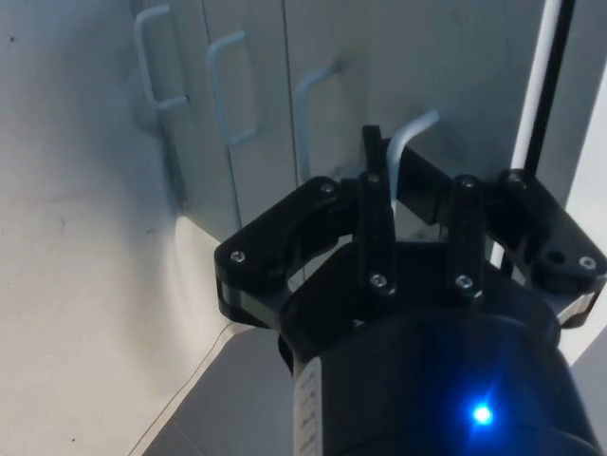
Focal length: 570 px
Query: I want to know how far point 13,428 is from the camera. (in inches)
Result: 20.7 in
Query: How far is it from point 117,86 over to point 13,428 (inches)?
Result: 12.7 in
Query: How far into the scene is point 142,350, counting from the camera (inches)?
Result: 23.3 in
